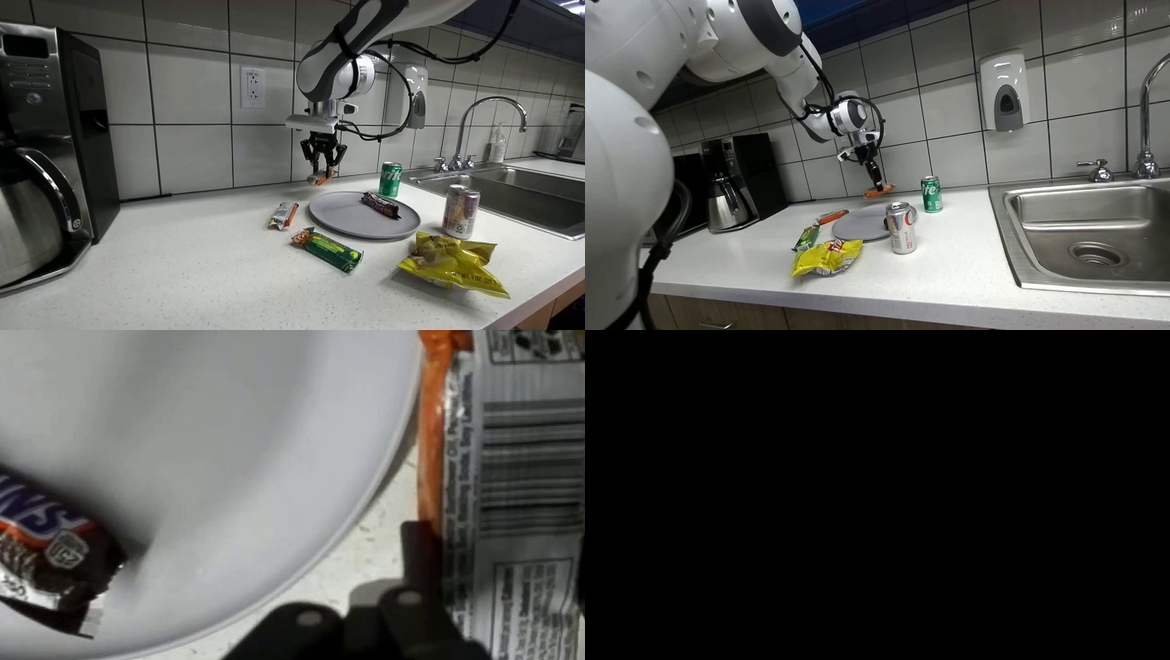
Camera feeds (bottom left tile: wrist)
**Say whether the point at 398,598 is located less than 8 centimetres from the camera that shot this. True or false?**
false

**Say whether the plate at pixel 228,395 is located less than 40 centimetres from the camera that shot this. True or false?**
true

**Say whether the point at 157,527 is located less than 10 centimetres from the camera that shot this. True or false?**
false

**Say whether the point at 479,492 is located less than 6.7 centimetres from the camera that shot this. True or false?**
false

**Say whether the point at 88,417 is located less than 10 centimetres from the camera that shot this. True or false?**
false

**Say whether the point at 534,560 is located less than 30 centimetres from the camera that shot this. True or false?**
true

